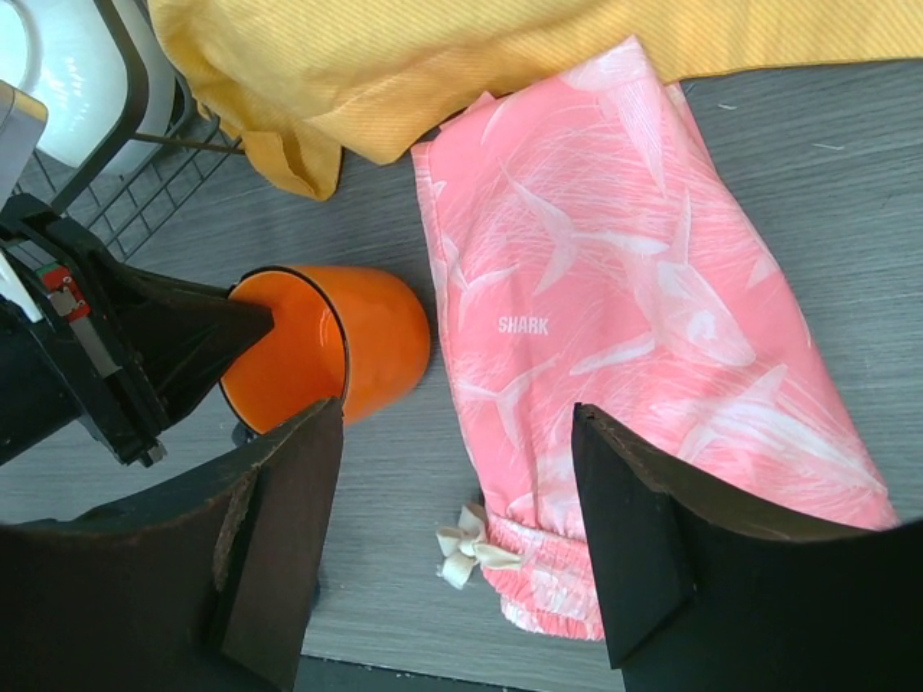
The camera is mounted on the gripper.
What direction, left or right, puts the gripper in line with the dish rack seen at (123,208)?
left
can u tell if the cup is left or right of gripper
left
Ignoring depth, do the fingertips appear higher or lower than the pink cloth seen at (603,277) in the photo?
lower
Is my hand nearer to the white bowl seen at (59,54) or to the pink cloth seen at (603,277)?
pink cloth
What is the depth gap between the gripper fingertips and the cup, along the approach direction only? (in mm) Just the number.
85
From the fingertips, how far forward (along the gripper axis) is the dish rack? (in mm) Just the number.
261
